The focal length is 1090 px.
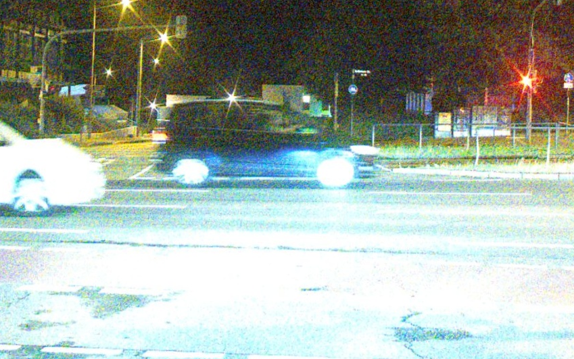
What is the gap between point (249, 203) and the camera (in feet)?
59.3

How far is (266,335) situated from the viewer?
7.66 meters

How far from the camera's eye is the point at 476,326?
322 inches

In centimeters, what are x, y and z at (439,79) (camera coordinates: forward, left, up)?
(5176, -726, 454)

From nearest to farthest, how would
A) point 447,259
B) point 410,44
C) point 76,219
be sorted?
point 447,259, point 76,219, point 410,44

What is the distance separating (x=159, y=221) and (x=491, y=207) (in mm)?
5622

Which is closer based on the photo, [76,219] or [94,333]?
[94,333]

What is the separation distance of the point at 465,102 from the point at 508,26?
7944 millimetres

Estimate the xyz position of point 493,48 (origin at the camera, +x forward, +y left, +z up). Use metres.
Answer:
(55.83, -10.70, 6.46)

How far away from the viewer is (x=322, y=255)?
12.0 metres

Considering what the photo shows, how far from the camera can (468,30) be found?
5046 centimetres

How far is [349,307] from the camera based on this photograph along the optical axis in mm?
8863

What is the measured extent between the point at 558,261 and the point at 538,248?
1.05m

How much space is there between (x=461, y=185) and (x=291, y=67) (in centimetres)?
5810

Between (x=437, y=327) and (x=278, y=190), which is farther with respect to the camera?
(x=278, y=190)

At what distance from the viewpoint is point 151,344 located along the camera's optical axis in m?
7.50

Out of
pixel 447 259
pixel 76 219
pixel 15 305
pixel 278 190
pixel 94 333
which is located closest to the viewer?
pixel 94 333

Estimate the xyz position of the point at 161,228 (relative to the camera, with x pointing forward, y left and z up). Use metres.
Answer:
(14.26, 1.62, -0.59)

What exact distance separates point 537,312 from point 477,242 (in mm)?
4488

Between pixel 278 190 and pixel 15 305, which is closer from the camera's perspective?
pixel 15 305

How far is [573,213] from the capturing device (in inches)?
663

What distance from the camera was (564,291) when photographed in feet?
32.4

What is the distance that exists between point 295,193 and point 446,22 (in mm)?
35007
